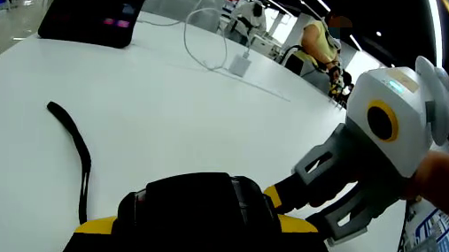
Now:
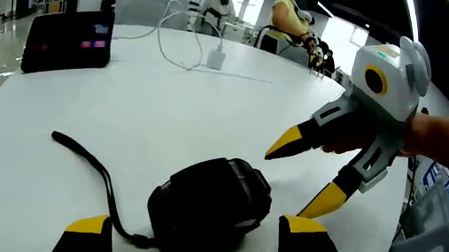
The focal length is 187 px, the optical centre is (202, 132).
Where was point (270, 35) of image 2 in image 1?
[297, 56]
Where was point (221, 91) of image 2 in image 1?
[239, 99]
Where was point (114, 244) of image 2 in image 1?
hidden
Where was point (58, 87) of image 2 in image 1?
[70, 59]
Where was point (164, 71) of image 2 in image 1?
[183, 66]
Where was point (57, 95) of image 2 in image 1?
[66, 65]
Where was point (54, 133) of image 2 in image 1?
[50, 104]
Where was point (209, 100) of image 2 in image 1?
[224, 105]
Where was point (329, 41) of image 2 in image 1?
[353, 74]
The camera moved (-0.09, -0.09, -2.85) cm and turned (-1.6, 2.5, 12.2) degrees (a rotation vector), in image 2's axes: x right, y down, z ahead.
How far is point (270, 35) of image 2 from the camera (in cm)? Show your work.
Same point in image 1: (297, 56)
Lens distortion: too large to triangulate
Depth by eye ≈ 134.5 cm
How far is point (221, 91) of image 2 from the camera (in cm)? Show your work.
Same point in image 1: (239, 99)
Lens distortion: small
With the camera's turn undone = (239, 99) rotated by (1.6, -2.5, -12.2) degrees = (223, 88)
Disparity in y = 88 - 91 = -3 px, too small to triangulate
Depth by eye ≈ 41.7 cm
